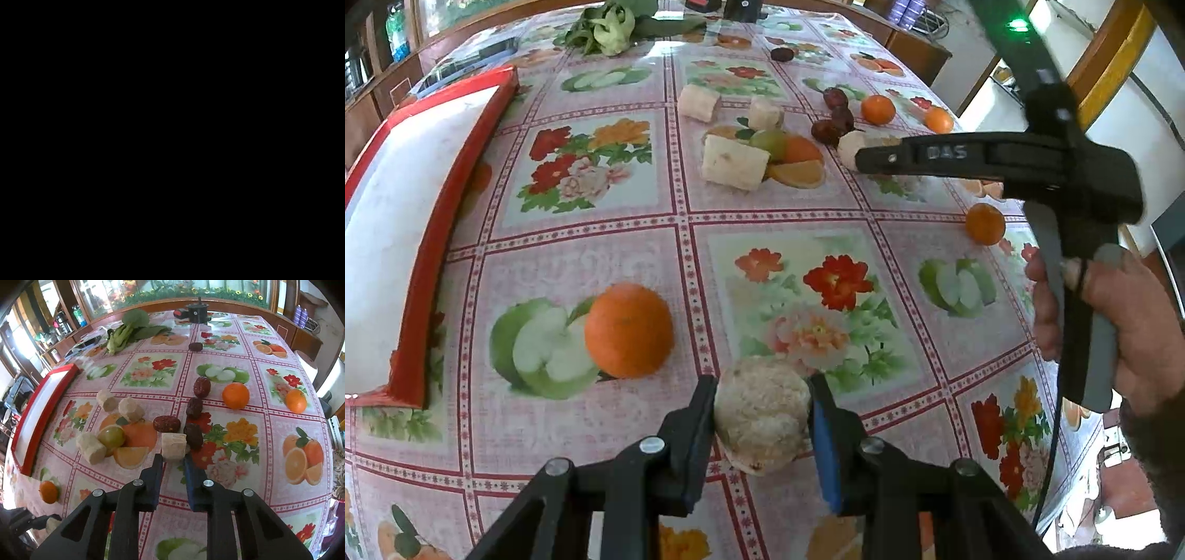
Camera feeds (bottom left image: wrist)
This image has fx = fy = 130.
Could you estimate how far the green fruit at (112,435) is from the camera? Give it in mm. No need to be exact.
Answer: 140 millimetres.
Could you estimate how far point (189,330) is from the camera? Give it in mm. No need to be exact.
Answer: 280 millimetres.
Could you estimate how far point (167,531) is from the camera? Give it in mm. No need to be exact.
Answer: 99 millimetres.
Could you estimate how far point (111,458) is from the camera? Give it in mm. No need to be exact.
Answer: 145 millimetres.
Could you estimate how far point (204,401) is from the camera? Give it in mm. No need to be exact.
Answer: 164 millimetres.
